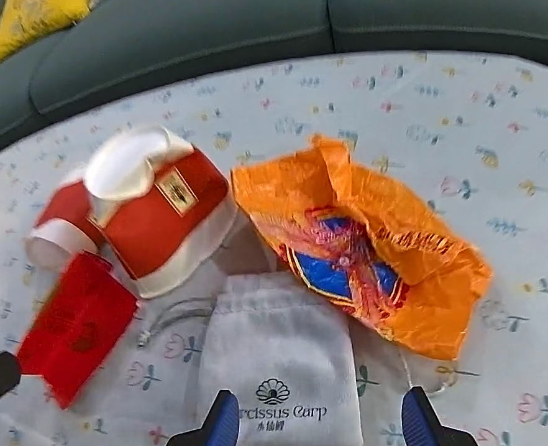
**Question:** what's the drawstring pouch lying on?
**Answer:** a white cloth with a small floral print

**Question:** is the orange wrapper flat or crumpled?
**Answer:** It's crumpled.

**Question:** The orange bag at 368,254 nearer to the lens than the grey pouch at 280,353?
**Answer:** No.

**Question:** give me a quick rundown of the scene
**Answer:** A pale drawstring pouch, a crumpled orange bag, a small red packet and two red-and-white paper cups sit on a floral-print cloth. The nearer cup looks dented at the rim. Behind them is a dark green padded surface with something yellow at the top left corner.

